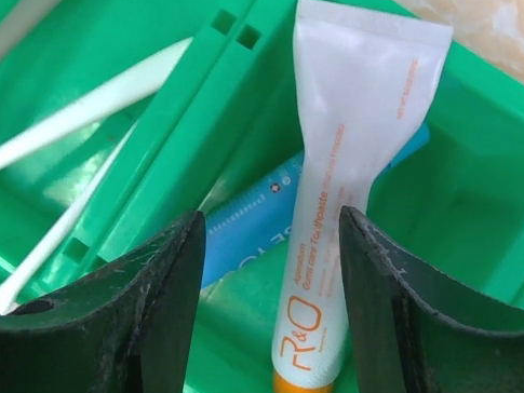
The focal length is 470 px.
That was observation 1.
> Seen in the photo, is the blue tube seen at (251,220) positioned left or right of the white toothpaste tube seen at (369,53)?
left
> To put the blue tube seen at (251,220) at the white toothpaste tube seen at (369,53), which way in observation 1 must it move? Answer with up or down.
up
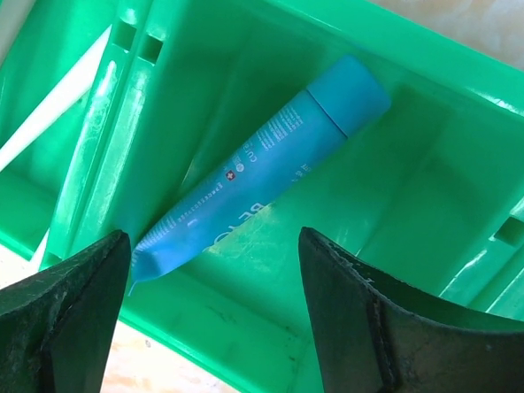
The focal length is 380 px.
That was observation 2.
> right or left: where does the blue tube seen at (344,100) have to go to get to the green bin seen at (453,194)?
right
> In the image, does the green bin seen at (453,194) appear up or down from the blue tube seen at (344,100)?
down
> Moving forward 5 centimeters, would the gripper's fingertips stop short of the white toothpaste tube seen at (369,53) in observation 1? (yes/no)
No
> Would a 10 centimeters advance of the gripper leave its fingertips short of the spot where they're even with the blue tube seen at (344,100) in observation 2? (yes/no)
No
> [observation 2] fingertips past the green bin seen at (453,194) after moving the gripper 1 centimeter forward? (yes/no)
No
